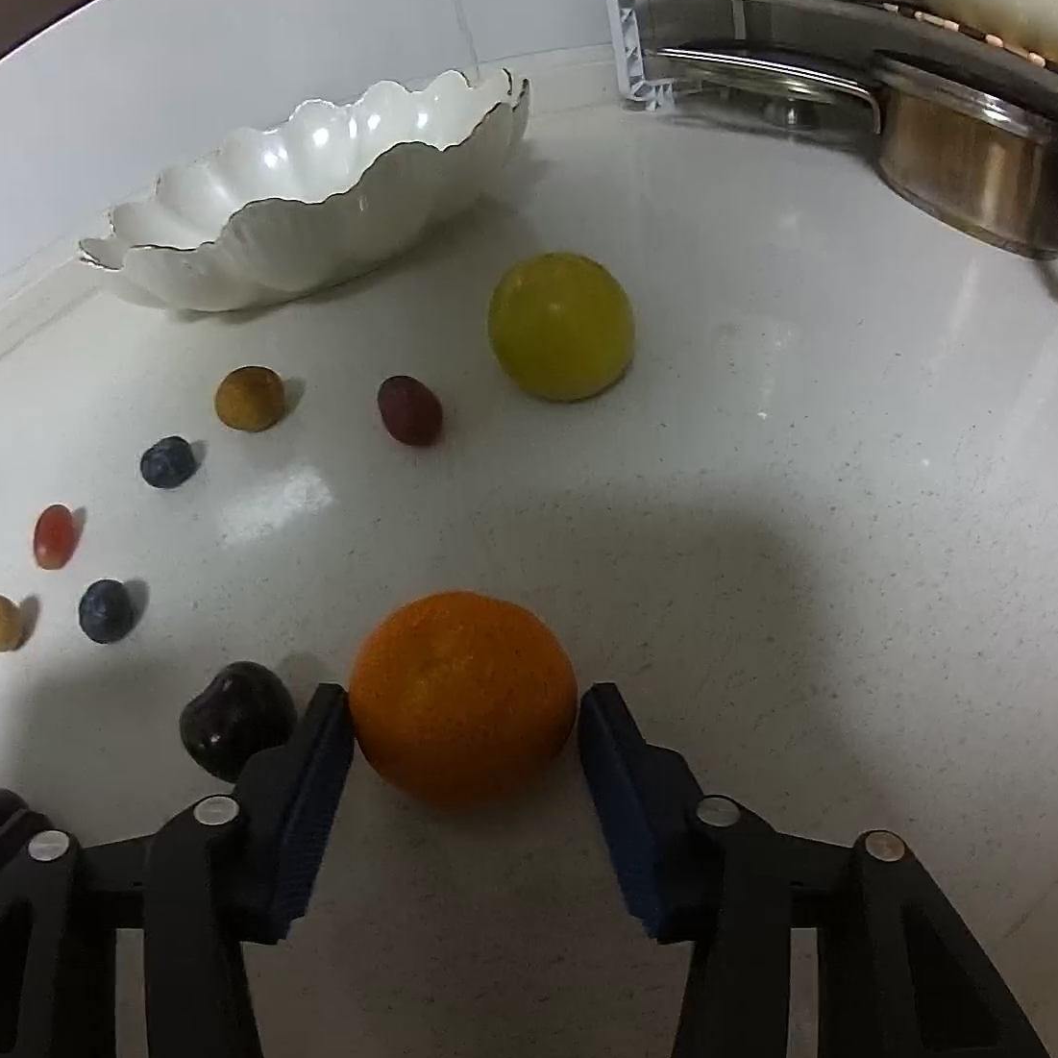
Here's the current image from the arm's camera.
Measured from the camera, the closer of the orange seen at <459, 682> and the white scalloped bowl seen at <305, 205> is the orange.
The orange seen at <459, 682> is roughly 4 centimeters across.
Straight-line distance, the white scalloped bowl seen at <305, 205> to the orange seen at <459, 682>: 20 centimeters.
